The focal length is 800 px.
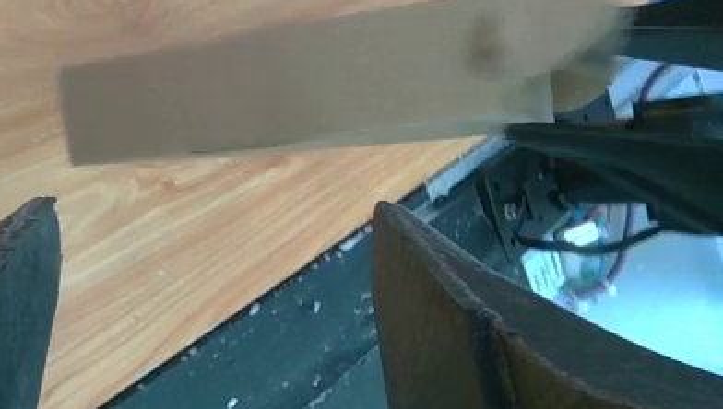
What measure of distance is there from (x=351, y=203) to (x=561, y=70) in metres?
0.262

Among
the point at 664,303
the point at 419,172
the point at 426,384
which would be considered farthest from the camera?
the point at 664,303

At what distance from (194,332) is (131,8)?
0.517 ft

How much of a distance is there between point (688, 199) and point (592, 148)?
31 millimetres

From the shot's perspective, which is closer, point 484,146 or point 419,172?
point 419,172

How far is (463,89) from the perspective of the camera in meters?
0.196

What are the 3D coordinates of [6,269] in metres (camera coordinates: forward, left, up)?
(0.104, 0.048, -0.009)

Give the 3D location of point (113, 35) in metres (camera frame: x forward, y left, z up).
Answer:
(0.349, 0.114, 0.077)

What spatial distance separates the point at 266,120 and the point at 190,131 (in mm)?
25

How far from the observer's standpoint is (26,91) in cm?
31.7

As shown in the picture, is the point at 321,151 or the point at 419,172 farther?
the point at 419,172

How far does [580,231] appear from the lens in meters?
0.646

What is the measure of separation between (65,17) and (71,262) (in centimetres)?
10.8

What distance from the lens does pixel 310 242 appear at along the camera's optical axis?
1.454ft

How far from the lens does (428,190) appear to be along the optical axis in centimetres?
52.4

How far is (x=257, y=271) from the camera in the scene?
413 mm

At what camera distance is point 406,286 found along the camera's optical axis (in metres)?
0.128

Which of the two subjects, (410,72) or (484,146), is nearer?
(410,72)

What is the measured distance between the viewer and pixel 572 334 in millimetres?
95

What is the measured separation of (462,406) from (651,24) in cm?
17.5

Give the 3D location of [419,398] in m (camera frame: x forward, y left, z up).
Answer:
(0.120, -0.008, -0.027)

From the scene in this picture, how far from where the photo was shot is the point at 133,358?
0.356 meters

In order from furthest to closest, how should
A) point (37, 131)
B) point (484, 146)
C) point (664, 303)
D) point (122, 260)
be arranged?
point (664, 303)
point (484, 146)
point (122, 260)
point (37, 131)
